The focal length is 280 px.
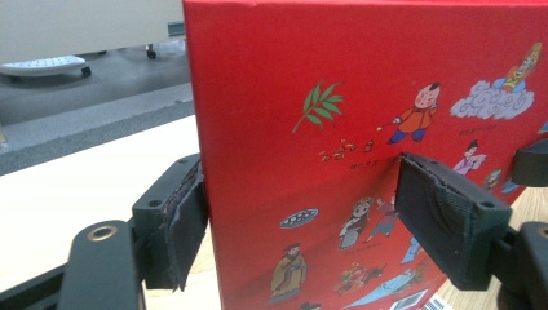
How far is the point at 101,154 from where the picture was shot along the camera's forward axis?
0.376 meters

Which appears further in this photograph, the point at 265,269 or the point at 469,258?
the point at 265,269

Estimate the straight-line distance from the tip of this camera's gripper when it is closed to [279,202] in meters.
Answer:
0.030

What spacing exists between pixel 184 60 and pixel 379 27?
2.158 metres

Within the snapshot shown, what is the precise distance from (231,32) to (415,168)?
6.5cm

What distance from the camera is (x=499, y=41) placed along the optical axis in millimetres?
82

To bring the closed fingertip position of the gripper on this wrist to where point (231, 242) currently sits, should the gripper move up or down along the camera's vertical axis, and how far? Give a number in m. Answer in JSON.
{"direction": "down", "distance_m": 0.020}

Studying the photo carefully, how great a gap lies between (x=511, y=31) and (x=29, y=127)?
1.684 meters

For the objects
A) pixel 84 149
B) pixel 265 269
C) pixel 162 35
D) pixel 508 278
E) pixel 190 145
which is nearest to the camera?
pixel 508 278

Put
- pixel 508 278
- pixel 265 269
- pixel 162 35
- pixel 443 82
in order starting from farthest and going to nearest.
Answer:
1. pixel 162 35
2. pixel 265 269
3. pixel 443 82
4. pixel 508 278

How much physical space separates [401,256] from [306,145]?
0.122 m

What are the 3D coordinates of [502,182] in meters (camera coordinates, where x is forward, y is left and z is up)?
(0.158, -0.129, -0.016)

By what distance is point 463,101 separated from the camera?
9.0 cm

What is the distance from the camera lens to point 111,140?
1.270 m

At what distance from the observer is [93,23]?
1.172m

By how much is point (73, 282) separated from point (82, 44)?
1.472 metres

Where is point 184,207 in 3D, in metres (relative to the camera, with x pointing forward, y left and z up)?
(0.071, 0.023, -0.013)

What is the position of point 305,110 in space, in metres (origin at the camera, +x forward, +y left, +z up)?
(0.069, -0.008, 0.011)

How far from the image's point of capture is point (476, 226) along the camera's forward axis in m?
0.062

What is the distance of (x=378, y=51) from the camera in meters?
0.068

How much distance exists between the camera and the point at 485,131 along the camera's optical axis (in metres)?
0.105

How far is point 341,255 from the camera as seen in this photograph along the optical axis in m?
0.124

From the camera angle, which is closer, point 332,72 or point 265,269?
point 332,72

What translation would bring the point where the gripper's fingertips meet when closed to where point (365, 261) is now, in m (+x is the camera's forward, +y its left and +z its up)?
(0.028, -0.036, -0.047)

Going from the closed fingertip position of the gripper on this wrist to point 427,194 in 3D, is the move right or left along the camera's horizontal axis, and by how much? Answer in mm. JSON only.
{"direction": "right", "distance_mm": 33}

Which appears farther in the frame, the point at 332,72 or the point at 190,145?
the point at 190,145

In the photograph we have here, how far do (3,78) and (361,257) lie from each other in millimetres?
2122
